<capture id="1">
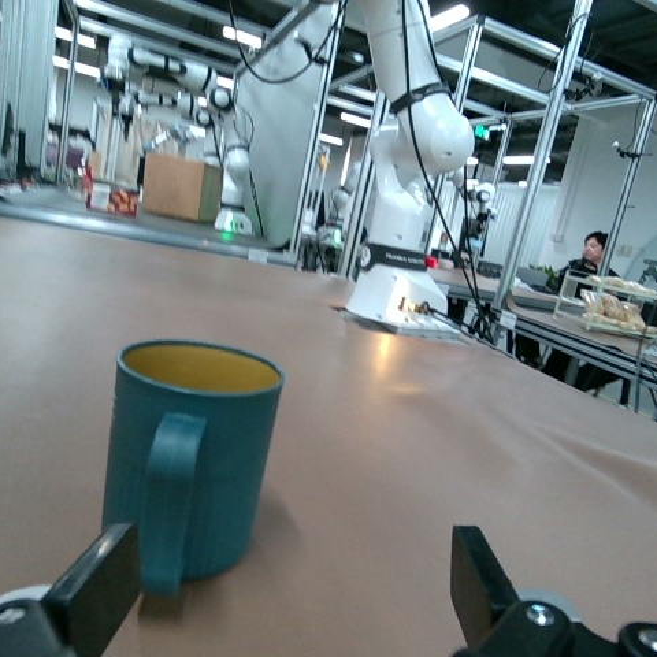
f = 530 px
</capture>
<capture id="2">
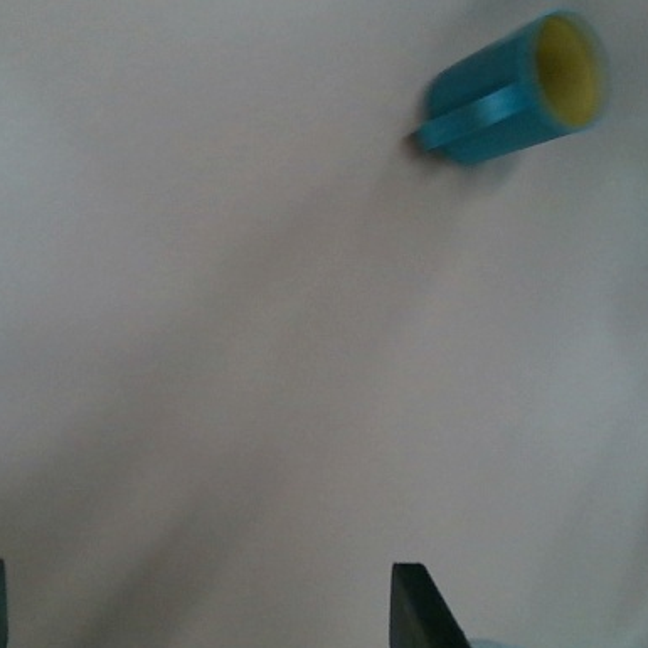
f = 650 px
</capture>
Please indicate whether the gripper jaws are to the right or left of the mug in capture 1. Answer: Right.
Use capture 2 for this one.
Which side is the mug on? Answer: Right.
